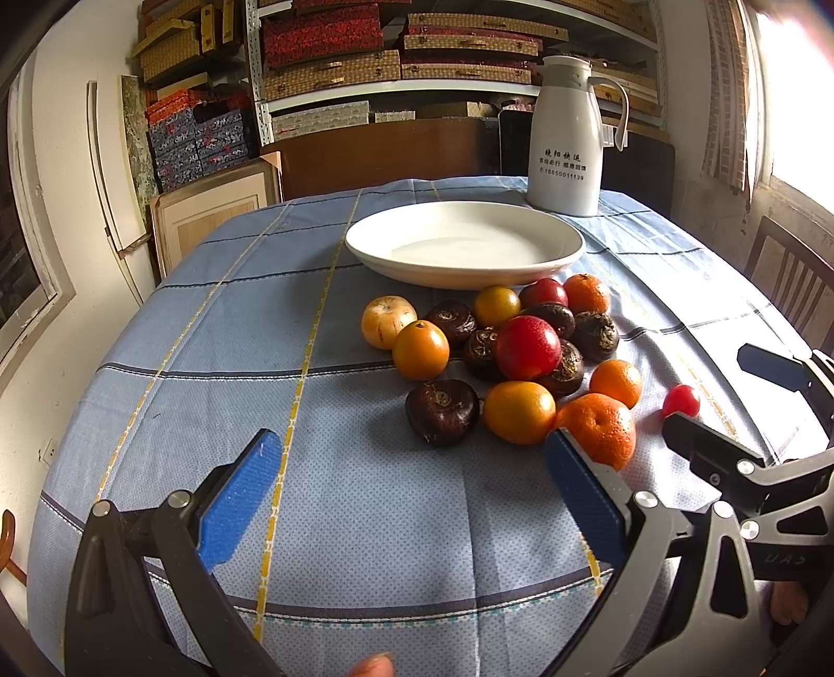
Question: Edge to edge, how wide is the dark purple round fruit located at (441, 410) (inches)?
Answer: 1.6in

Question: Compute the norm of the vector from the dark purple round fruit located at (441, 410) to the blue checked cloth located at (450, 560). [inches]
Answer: 3.1in

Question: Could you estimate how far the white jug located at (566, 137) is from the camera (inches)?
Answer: 15.8in

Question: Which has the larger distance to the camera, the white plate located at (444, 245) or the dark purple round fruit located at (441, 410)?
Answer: The white plate

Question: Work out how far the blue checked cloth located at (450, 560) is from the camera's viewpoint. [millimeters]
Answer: 122mm

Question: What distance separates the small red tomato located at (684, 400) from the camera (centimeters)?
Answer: 14.8cm

